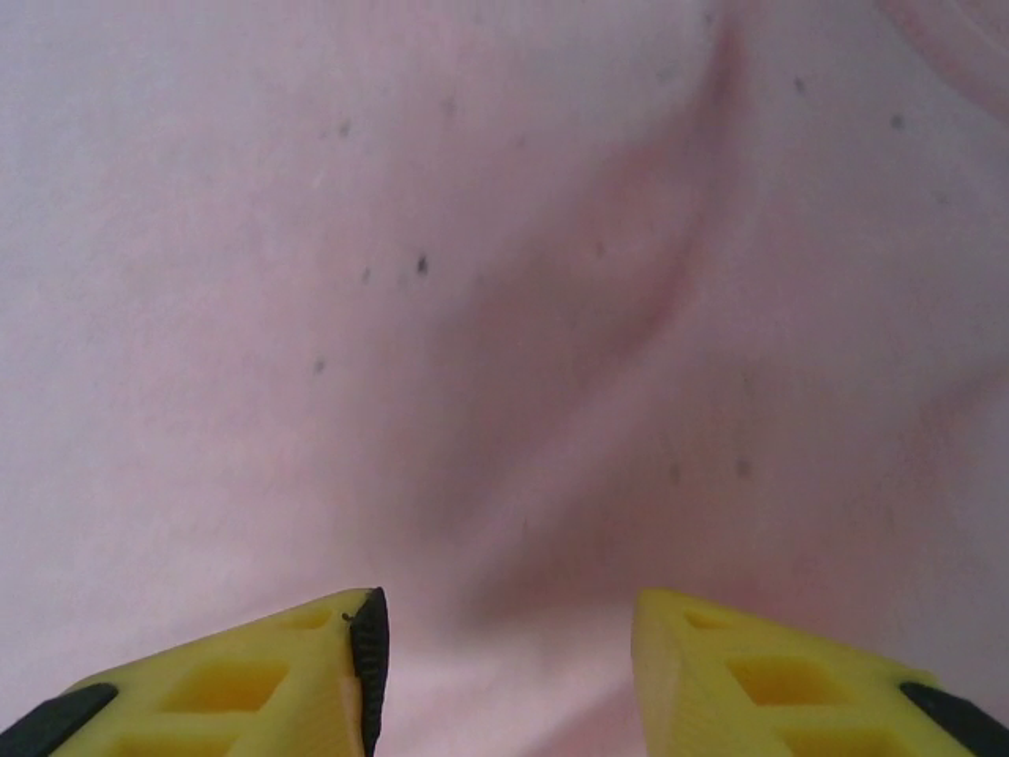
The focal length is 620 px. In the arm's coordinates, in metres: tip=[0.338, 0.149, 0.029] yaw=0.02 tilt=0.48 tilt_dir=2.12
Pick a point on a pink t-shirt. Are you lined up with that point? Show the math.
Pink t-shirt: pixel (516, 314)
Where the gripper would land: (531, 580)
Gap right in the image: about -0.003 m
Gap up in the image: about 0.047 m
Image right, in the arm's axes = (cos(yaw), sin(yaw)) = (cos(0.02), sin(0.02)) = (1.000, 0.020)
Image up, in the arm's axes = (-sin(yaw), cos(yaw)) = (-0.020, 1.000)
Move = gap right * image right + gap up * image up = -0.003 * (1.000, 0.020) + 0.047 * (-0.020, 1.000) = (-0.004, 0.047) m
New position = tip + move = (0.338, 0.149) + (-0.004, 0.047) = (0.334, 0.196) m
Distance to move = sqrt((-0.004)^2 + 0.047^2) = 0.047 m
Lined up (within 0.02 m)? 0.047 >= 0.02, so no
